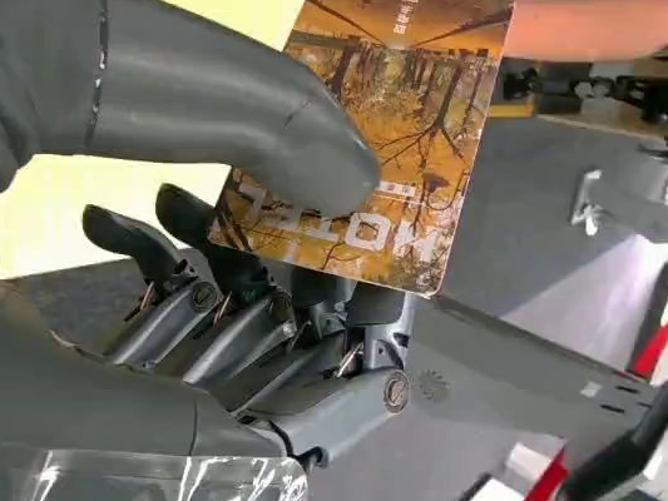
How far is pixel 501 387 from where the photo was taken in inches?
48.42

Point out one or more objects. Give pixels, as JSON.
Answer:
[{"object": "yellow-brown picture card", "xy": [385, 133]}]

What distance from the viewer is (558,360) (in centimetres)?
126.0

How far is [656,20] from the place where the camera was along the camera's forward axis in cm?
58.0

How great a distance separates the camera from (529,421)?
47.27 inches

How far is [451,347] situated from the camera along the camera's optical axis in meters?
1.35

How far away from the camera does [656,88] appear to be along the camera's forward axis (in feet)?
6.24

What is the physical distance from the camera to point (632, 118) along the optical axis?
201.3 cm

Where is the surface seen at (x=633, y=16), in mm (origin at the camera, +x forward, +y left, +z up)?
(572, -323, 252)

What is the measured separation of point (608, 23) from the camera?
1.866ft

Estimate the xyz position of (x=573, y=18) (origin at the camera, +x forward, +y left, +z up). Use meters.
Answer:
(0.557, -0.249, 0.242)
